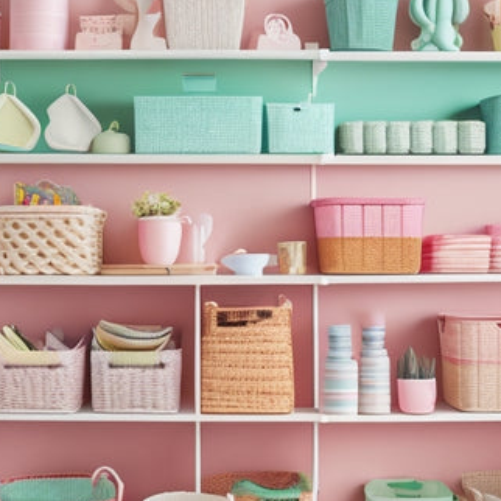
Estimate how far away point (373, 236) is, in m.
3.350
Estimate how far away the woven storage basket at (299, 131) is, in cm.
340.8
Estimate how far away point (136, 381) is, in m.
3.326
